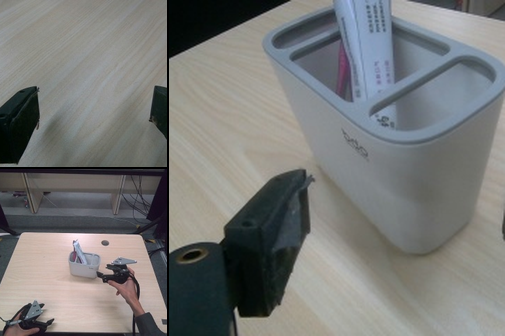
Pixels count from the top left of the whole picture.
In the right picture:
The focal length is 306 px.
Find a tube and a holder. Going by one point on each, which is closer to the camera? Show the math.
Tube: pixel (367, 42), depth ≈ 18.1 cm
Holder: pixel (390, 140), depth ≈ 12.5 cm
Comparison: 12.5 < 18.1
Closer: holder
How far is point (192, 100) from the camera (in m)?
0.368
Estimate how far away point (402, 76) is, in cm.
21.5
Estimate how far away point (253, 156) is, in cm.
29.1
